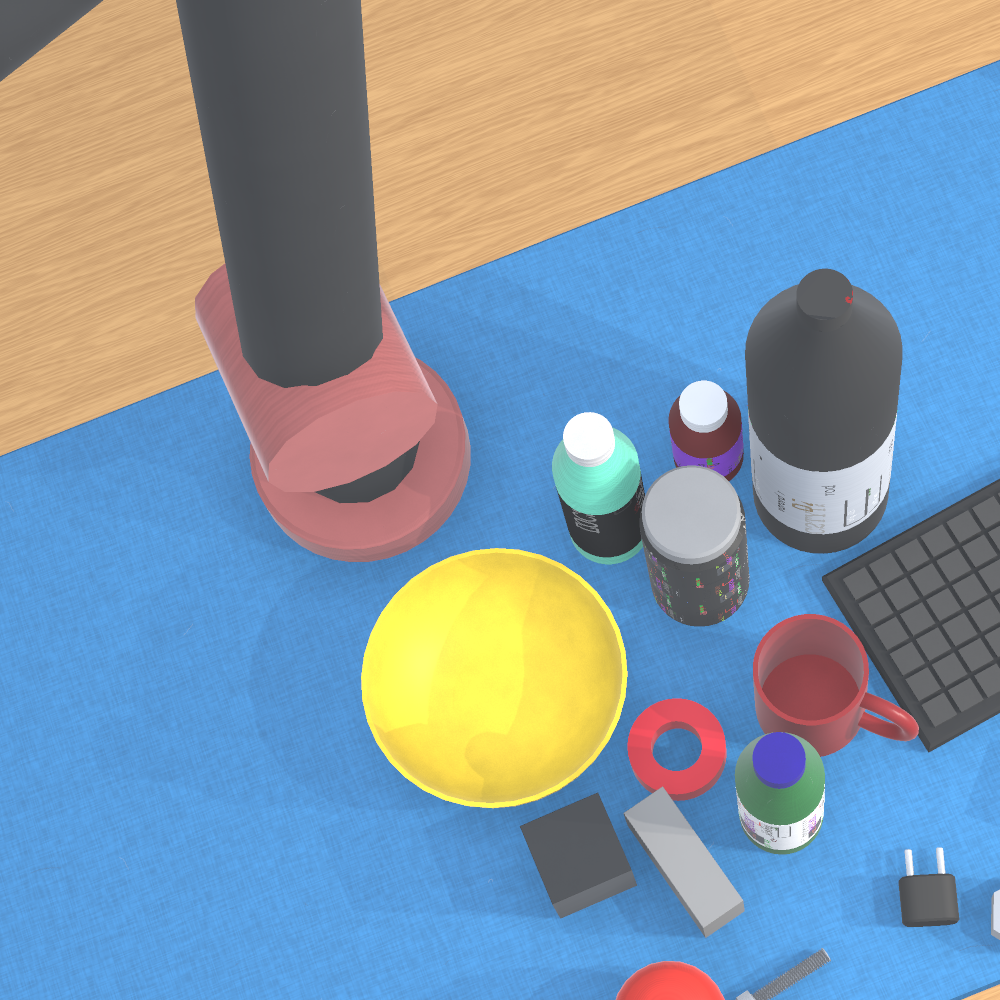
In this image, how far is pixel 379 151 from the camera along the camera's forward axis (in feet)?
9.012

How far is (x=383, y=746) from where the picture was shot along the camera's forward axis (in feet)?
4.869

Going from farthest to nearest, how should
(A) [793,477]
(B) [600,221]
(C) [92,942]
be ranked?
1. (B) [600,221]
2. (C) [92,942]
3. (A) [793,477]

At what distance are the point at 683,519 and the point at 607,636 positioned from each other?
0.400 feet

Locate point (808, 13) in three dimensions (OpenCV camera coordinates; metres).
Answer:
(0.352, -0.556, 2.740)

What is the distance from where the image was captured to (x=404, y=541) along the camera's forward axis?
1566mm

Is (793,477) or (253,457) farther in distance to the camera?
(253,457)

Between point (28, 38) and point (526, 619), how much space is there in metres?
0.665

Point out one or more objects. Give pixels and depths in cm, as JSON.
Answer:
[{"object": "mug", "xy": [820, 686], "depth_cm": 152.0}, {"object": "bottle", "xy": [822, 411], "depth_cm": 132.9}]

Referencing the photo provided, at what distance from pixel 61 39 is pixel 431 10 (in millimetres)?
444

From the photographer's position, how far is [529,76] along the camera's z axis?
9.042ft

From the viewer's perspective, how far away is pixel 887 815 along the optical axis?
1.492 meters

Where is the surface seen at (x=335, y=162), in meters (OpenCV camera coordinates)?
(-0.080, -0.165, 1.172)

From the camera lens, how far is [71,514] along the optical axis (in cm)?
162.4

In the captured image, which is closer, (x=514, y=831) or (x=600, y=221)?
(x=514, y=831)

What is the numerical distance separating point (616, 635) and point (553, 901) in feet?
0.553

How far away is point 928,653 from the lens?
1.505 meters

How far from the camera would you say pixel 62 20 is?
979mm
